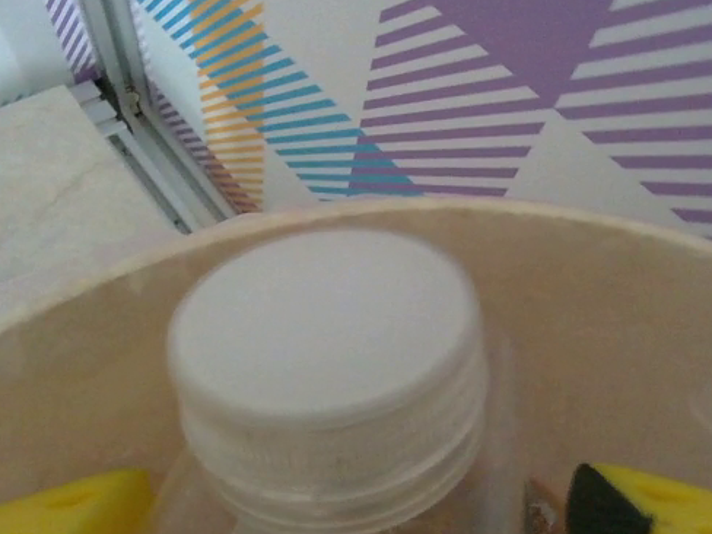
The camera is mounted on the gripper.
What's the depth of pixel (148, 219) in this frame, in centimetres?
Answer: 44.4 centimetres
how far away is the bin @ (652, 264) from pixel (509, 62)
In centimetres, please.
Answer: 11.5 centimetres
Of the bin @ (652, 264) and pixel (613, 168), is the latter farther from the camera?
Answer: yes
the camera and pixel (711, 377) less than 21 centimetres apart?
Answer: yes
